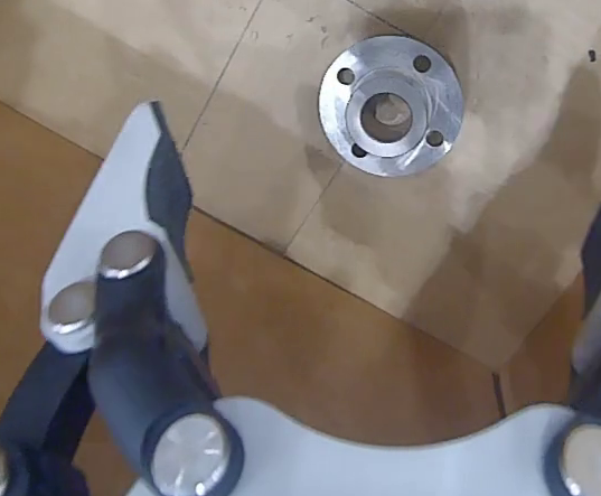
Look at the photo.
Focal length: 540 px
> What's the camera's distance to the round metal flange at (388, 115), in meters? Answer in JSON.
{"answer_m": 0.201}
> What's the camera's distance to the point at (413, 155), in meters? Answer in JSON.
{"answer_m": 0.201}
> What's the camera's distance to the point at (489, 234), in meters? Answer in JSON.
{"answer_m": 0.225}
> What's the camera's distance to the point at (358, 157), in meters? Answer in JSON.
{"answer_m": 0.205}
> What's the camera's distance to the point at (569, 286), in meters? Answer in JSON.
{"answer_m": 0.227}
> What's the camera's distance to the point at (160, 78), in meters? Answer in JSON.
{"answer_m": 0.215}
